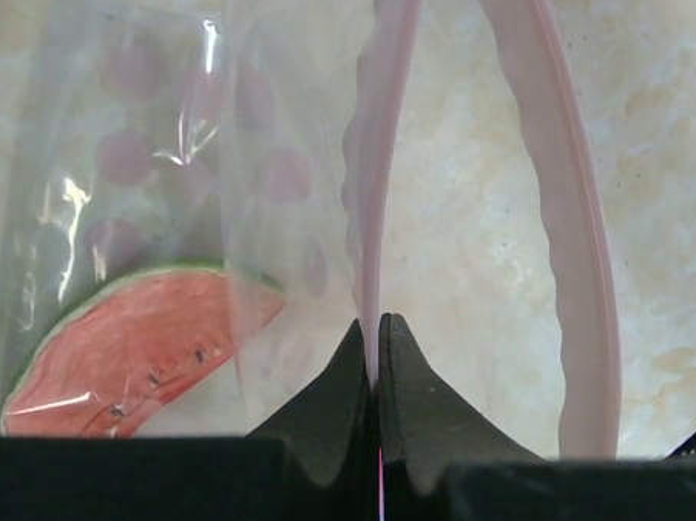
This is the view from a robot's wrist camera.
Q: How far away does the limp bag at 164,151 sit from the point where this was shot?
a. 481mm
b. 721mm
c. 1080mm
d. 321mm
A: d
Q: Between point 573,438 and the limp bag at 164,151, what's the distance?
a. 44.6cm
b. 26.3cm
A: b
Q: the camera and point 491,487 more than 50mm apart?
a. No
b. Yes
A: a
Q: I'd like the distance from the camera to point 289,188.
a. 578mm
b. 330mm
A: b
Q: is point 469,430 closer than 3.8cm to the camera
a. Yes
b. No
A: b
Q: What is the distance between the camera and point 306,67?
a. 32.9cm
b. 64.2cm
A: a
